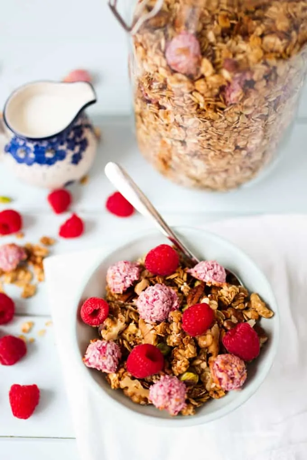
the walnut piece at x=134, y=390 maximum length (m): 0.02
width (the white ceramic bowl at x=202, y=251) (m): 0.14
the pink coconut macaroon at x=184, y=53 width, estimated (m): 0.02
